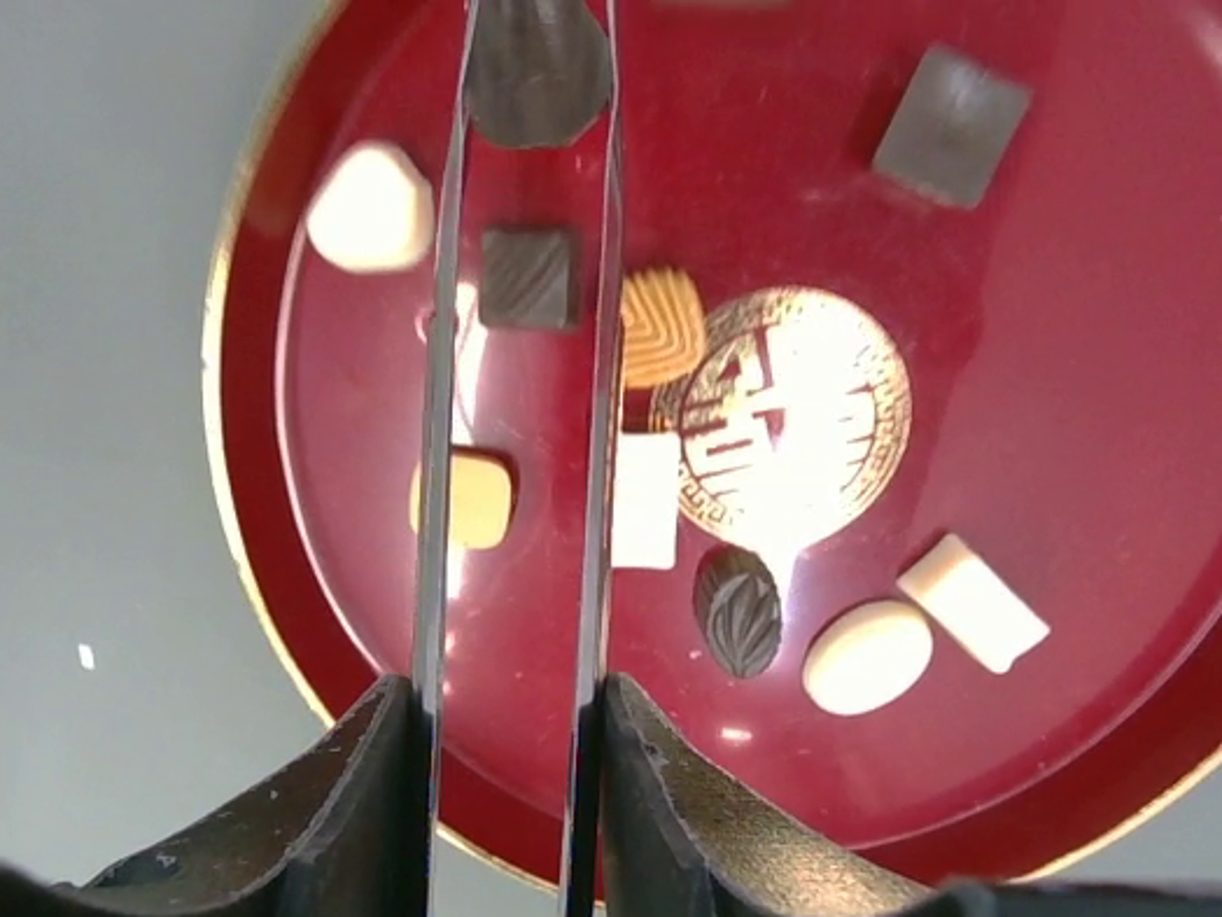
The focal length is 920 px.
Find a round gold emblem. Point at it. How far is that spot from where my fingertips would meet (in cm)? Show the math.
Where the fingertips would meet: at (506, 692), depth ≈ 14.9 cm
Round gold emblem: at (791, 418), depth ≈ 25.2 cm
Ahead = object depth − fingertip depth = 25.2 − 14.9 = 10.3 cm
Right of the fingertips ≈ 7.6 cm
Down from the fingertips ≈ -6.1 cm
Distance = √(ahead² + right² + down²) = √(10.3² + 7.6² + (-6.1)²) = 14.2 cm
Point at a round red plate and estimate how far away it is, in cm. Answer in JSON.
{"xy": [1080, 320], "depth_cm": 24.0}
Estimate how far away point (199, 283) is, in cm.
25.5
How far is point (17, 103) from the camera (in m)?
0.24
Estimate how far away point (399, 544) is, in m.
0.27
